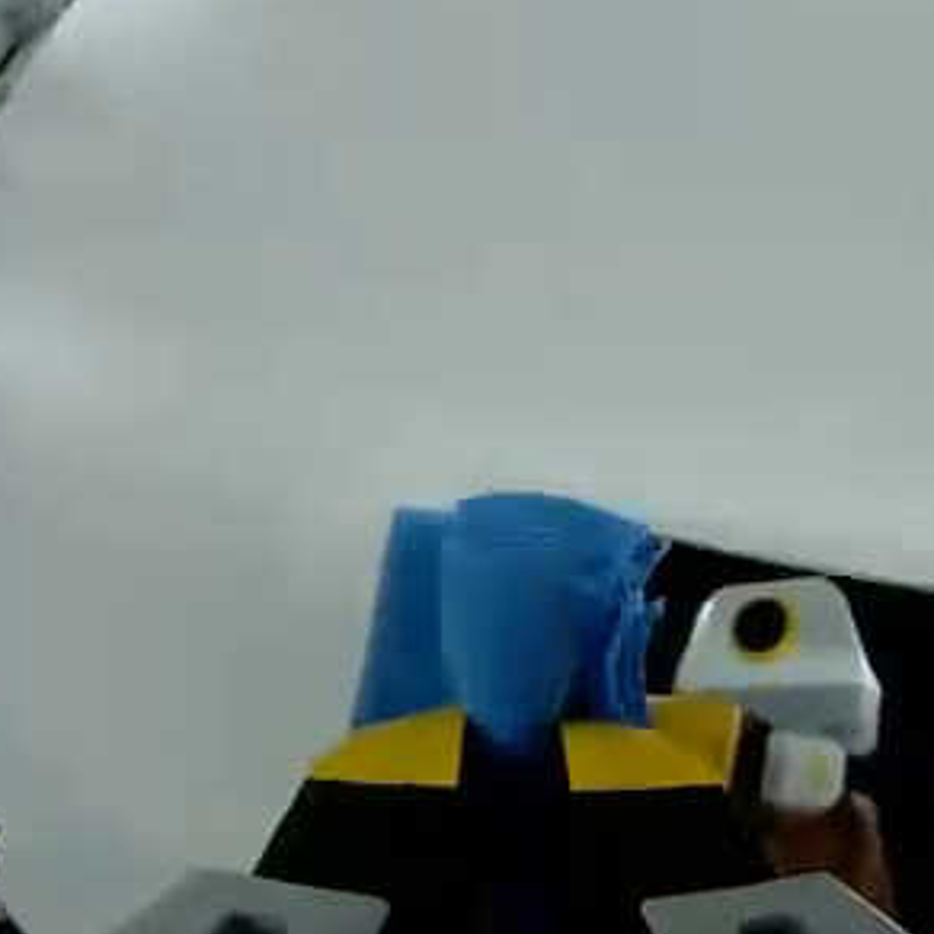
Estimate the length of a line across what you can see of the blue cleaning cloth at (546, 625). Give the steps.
Real size ≈ 4.8 cm
Endpoints: (379, 598), (644, 642)
Size in the image = sqrt((644 - 379)^2 + (642 - 598)^2) = 269 px
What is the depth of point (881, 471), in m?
0.122
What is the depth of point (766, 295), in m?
0.144
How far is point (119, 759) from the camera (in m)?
0.175
